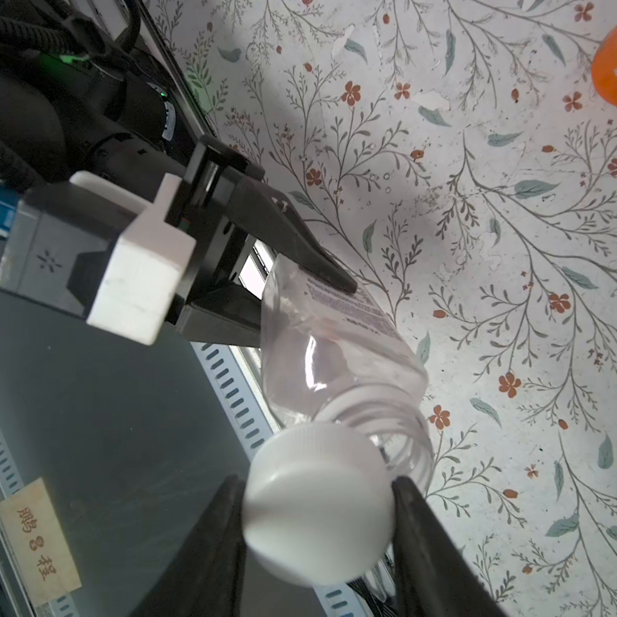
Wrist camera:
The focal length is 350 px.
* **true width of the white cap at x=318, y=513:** 35 millimetres
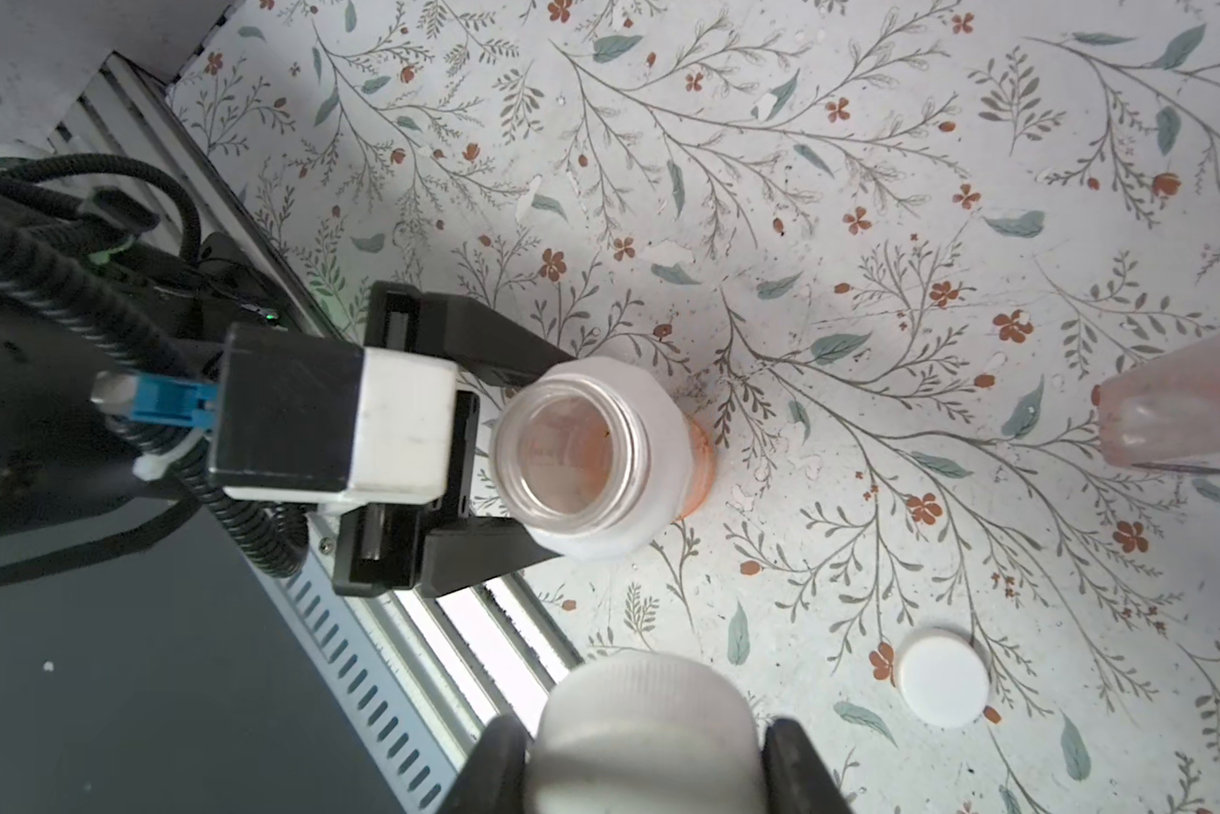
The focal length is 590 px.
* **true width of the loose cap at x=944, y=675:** 40 millimetres
